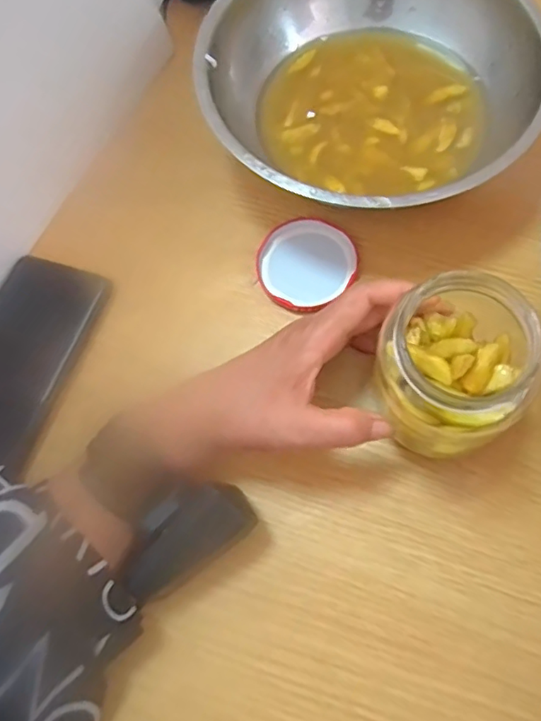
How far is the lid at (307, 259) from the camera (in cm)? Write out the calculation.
Edge pixels: (256, 265), (357, 265)
Actual size ≈ 7.3 cm
Size in the image = 357 - 256 = 101 px
Focal length ≈ 560 px
Distance = focal length * actual size / size in the image = 560 * 7.3 / 101 = 40.5 cm
